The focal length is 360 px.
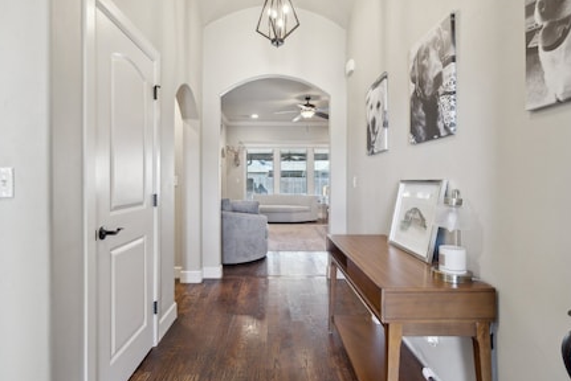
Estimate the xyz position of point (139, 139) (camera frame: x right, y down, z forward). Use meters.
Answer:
(-0.94, -0.33, 2.32)

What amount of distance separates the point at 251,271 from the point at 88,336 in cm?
308

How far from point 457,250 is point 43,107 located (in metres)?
1.77

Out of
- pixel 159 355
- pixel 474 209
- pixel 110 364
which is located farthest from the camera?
pixel 159 355

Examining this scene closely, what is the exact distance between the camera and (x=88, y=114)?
1711mm

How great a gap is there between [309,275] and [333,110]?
2.07m

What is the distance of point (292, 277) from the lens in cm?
450

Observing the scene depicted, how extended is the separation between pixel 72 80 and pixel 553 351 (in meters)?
2.10

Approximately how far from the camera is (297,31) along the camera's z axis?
4.44 metres

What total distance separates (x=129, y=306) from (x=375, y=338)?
1604mm

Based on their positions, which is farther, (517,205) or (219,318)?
(219,318)

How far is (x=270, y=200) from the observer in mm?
10250

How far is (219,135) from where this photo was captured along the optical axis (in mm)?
4328

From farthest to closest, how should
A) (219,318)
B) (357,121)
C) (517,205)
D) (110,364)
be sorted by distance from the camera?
1. (357,121)
2. (219,318)
3. (110,364)
4. (517,205)

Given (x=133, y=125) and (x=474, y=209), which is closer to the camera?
(x=474, y=209)

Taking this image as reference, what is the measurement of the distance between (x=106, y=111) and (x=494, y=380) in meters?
2.17

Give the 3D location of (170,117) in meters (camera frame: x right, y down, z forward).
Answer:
(-0.94, -0.60, 2.93)

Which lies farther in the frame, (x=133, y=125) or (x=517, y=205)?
(x=133, y=125)

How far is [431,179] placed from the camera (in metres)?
2.03

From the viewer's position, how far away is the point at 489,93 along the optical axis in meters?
1.50

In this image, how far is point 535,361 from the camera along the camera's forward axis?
1.25 meters

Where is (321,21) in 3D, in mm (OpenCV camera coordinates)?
(435, -2075, 4434)

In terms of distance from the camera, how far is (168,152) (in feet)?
9.61
